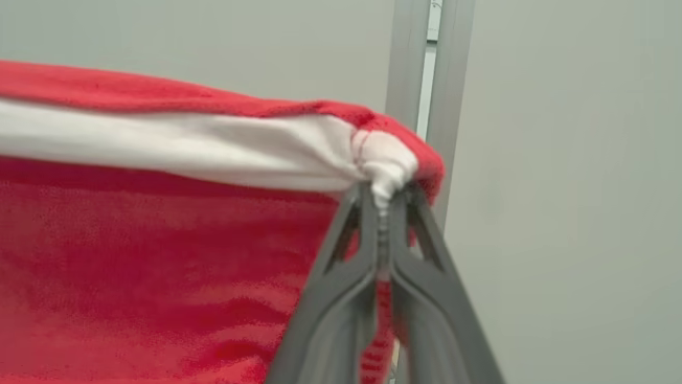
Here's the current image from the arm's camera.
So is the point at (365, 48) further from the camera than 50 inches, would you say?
No

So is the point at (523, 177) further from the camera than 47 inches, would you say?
No

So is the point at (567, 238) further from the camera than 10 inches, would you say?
Yes

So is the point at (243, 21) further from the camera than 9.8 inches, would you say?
Yes

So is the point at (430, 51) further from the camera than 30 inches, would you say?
No

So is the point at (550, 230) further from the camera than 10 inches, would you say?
Yes

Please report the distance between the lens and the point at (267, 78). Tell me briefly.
Depth: 23.7 inches.

